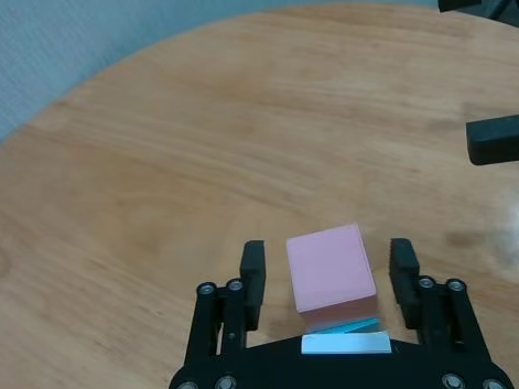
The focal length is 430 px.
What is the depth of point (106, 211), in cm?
31.5
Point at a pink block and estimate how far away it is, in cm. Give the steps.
Position in the image: (331, 272)
Edge pixels: (322, 231), (341, 323)
Size in the image = √((341 − 322)² + (323 − 231)²) = 94 px
Actual size ≈ 3.5 cm
Depth = focal length × actual size ÷ size in the image = 430 × 3.5 ÷ 94 = 16.0 cm
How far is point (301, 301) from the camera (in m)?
0.15
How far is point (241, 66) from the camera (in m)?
0.39
